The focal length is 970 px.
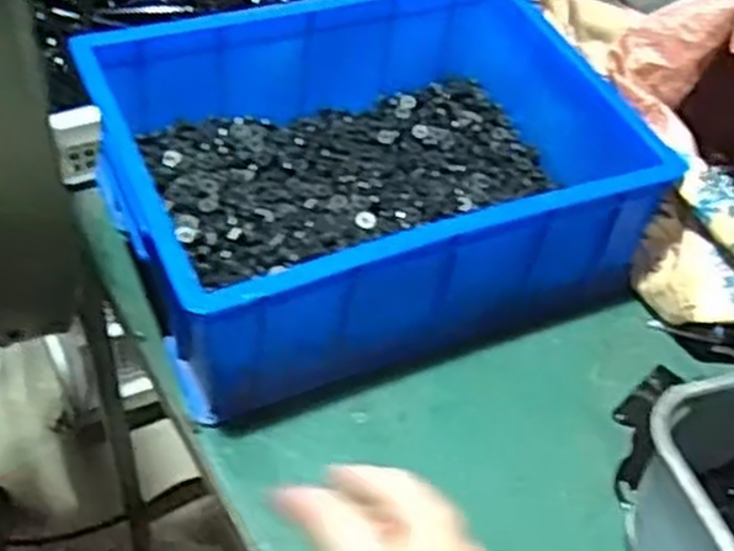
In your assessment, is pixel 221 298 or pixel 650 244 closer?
pixel 221 298

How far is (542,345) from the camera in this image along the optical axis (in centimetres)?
80.3

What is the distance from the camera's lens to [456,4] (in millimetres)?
902

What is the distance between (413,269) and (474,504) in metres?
0.17

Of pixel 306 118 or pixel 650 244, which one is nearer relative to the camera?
pixel 650 244

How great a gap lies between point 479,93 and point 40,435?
2.947ft

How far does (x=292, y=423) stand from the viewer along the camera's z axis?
0.72 m

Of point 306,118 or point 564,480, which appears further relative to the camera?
point 306,118

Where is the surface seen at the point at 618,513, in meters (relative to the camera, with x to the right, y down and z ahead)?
(0.180, 0.170, 0.690)

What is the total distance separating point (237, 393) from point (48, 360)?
34.01 inches

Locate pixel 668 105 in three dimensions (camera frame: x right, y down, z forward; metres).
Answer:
(0.257, -0.145, 0.827)

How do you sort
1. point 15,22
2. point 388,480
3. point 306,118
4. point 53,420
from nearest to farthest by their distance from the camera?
point 388,480 → point 15,22 → point 306,118 → point 53,420

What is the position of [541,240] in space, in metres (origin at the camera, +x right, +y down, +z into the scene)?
(0.132, -0.026, 0.733)

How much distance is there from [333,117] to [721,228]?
1.203 ft

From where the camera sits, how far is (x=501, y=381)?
77.4 centimetres

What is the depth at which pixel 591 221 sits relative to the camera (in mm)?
745

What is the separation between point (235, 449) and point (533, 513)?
0.719ft

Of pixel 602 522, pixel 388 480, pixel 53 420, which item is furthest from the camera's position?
pixel 53 420

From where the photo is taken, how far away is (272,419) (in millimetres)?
727

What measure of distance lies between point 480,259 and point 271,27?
271 millimetres

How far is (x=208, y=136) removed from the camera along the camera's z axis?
84.2cm

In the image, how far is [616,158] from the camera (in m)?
0.80

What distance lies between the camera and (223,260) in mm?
738
